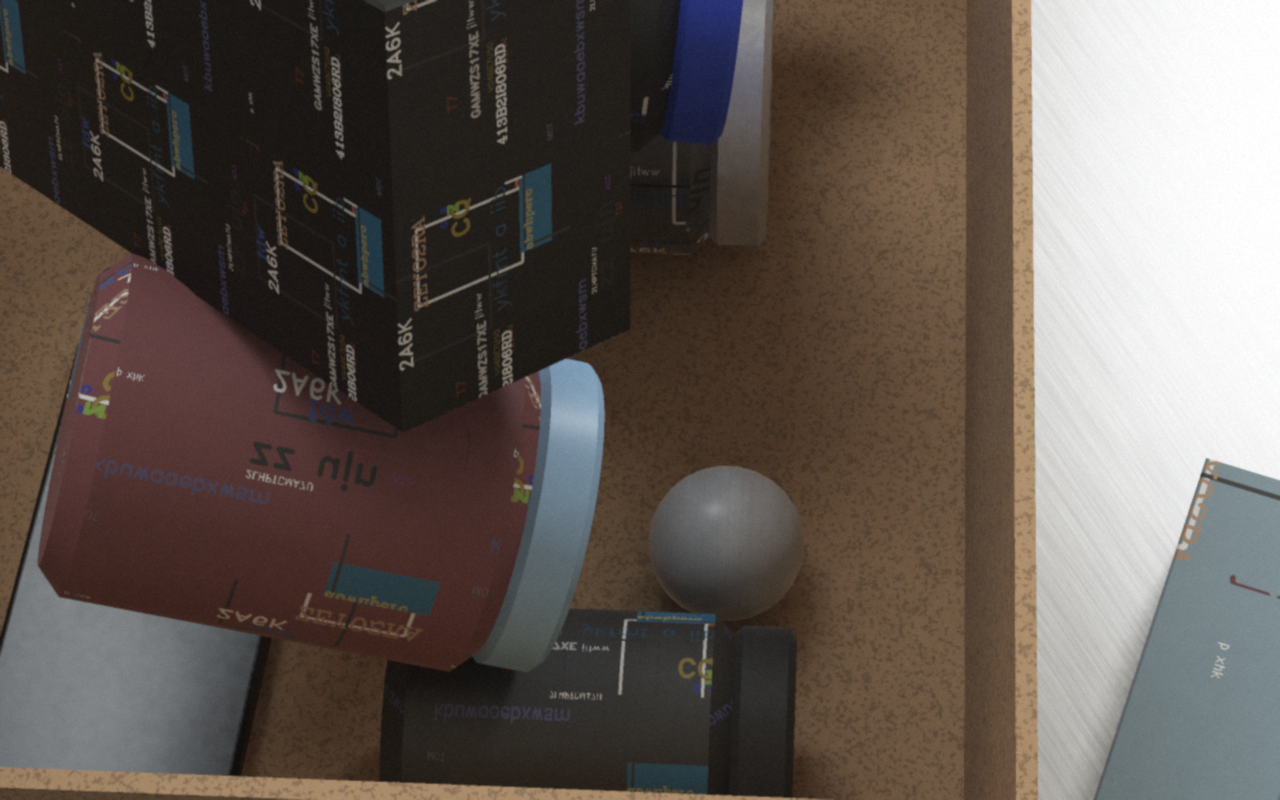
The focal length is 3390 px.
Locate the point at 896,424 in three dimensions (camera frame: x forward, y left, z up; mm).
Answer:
(910, -69, -7)

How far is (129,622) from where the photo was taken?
0.88 m

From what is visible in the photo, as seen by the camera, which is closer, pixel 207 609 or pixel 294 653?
pixel 207 609

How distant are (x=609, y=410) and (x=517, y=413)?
16.0 cm

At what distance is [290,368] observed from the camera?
29.31 inches

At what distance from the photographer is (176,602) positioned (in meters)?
0.76

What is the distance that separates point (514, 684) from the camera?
80.1 cm

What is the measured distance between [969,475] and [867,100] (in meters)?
0.14

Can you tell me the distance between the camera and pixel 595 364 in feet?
3.02

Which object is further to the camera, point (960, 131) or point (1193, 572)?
point (960, 131)

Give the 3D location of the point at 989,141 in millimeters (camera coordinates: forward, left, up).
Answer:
(842, -87, 64)

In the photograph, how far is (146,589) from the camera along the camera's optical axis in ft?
2.46

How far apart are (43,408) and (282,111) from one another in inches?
9.74

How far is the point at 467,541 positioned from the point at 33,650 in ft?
0.57

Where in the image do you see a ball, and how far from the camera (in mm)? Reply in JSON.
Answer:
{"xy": [726, 543], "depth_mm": 851}

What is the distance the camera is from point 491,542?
29.48 inches

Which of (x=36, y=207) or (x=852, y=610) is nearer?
(x=852, y=610)

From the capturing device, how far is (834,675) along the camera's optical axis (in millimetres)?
873
